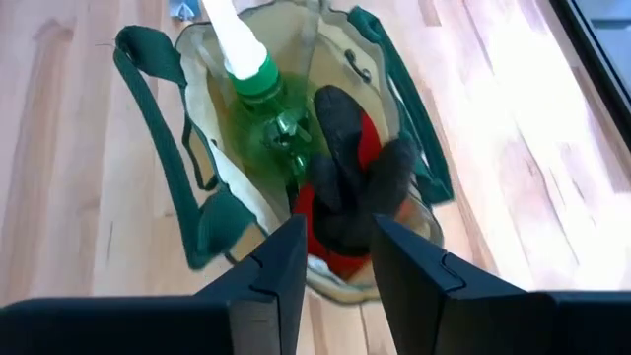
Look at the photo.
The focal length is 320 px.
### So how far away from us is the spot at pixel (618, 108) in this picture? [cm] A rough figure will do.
39

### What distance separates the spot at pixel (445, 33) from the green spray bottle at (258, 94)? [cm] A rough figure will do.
32

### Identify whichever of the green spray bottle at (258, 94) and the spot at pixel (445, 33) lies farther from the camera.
spot at pixel (445, 33)

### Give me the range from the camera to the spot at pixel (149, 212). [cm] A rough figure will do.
29

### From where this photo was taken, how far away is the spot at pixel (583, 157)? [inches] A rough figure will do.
14

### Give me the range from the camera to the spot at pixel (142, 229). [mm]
283

